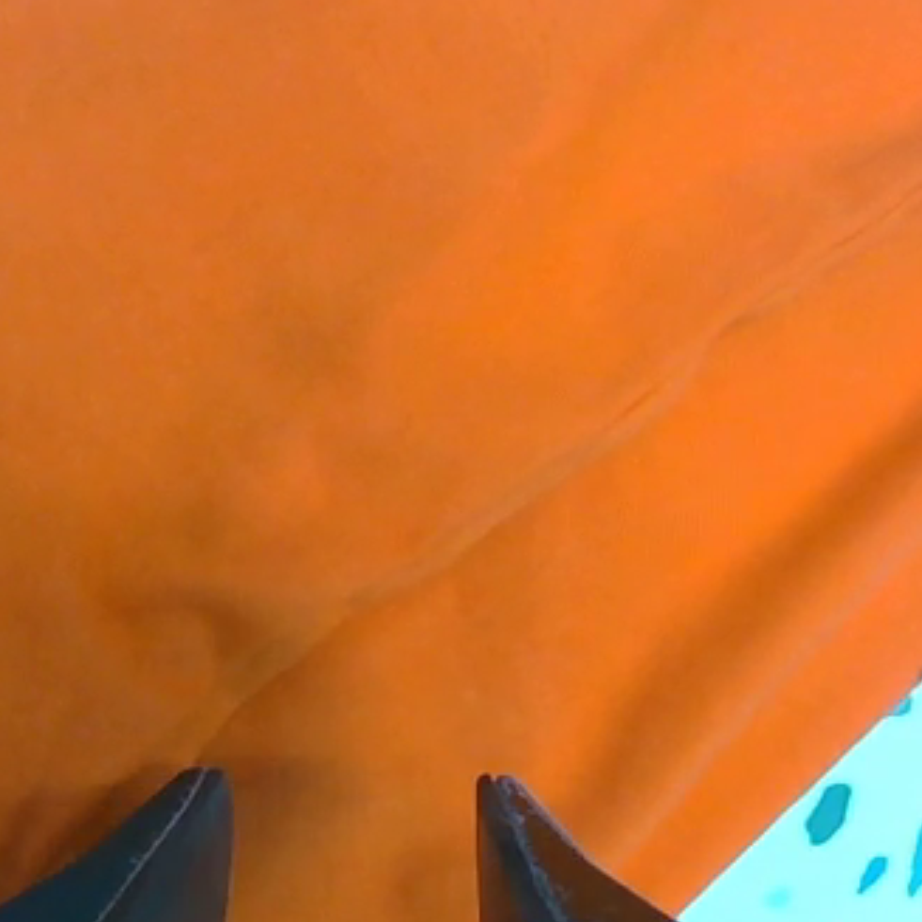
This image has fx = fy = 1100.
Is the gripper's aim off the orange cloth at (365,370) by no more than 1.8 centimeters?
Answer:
No.
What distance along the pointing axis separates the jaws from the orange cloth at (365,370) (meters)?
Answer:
It's 0.055 meters.
